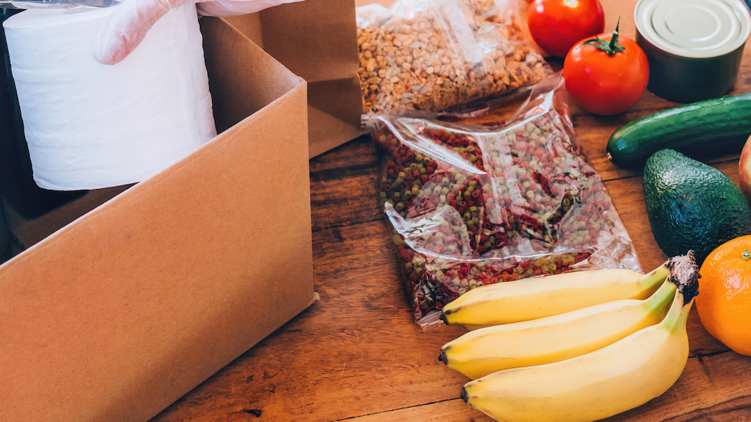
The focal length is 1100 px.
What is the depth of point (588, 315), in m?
0.677
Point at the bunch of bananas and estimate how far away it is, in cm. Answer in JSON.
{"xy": [573, 342], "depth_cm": 67.1}
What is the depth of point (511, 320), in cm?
70.6
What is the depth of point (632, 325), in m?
0.673
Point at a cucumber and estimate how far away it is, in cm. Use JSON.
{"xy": [708, 124], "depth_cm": 81.1}
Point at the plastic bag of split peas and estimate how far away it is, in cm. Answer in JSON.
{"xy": [493, 198], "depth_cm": 77.4}
